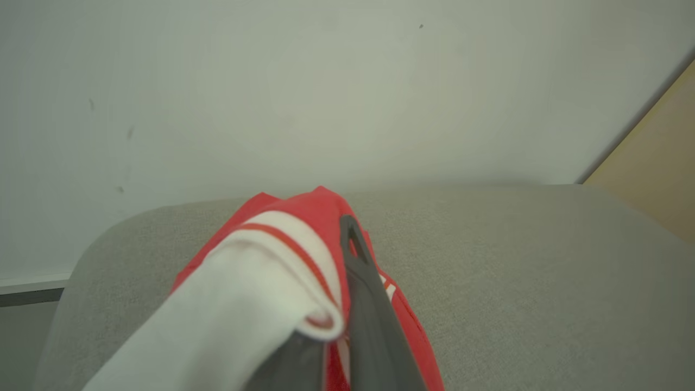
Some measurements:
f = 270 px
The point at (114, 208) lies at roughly 374 mm from the camera.
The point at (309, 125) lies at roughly 376 mm from the camera.
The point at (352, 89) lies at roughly 357 mm from the camera.
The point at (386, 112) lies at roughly 393 mm from the camera.
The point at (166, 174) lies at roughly 363 mm from the camera.
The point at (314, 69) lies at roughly 327 mm from the camera.
